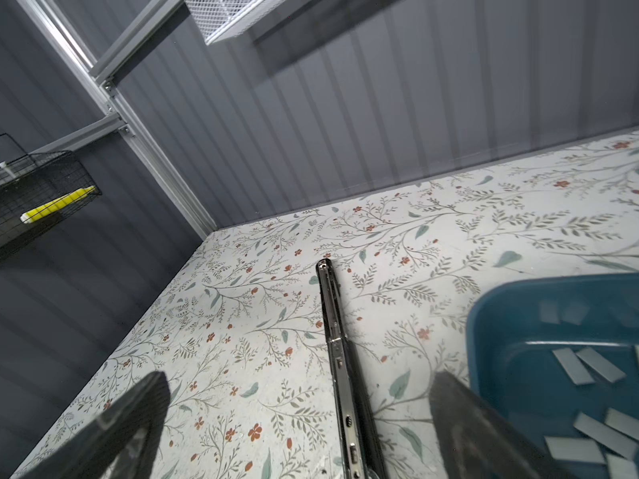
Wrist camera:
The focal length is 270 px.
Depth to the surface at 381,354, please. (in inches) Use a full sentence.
In camera coordinates, the surface at 381,354 has a depth of 12in.

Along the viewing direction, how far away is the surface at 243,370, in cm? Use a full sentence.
Seen from the camera, the surface at 243,370 lies at a depth of 38cm.

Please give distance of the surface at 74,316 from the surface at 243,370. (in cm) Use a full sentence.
The distance from the surface at 74,316 to the surface at 243,370 is 46cm.

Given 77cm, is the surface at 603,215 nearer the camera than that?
Yes

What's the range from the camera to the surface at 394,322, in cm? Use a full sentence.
The range from the camera to the surface at 394,322 is 34cm.

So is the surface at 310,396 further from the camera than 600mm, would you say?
No

